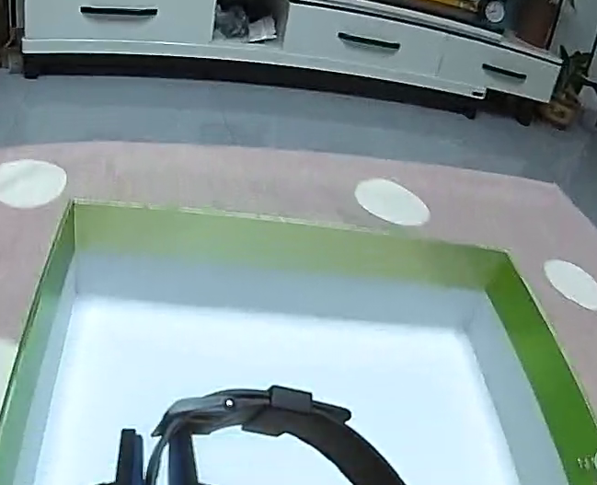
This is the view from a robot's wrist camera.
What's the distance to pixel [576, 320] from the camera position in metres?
In camera coordinates, pixel [576, 320] has a depth of 0.45 m.

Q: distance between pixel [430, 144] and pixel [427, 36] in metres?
In the real scene, pixel [430, 144] and pixel [427, 36] are separated by 0.41 m, point to point.

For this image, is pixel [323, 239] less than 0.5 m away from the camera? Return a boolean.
true

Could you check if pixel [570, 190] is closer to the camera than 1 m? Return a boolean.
false

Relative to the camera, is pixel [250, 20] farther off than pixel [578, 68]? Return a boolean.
false

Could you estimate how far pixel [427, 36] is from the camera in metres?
The camera sees pixel [427, 36] at a depth of 1.92 m.

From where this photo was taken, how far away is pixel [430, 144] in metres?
Along the camera's viewing axis, pixel [430, 144] is 1.88 m out.

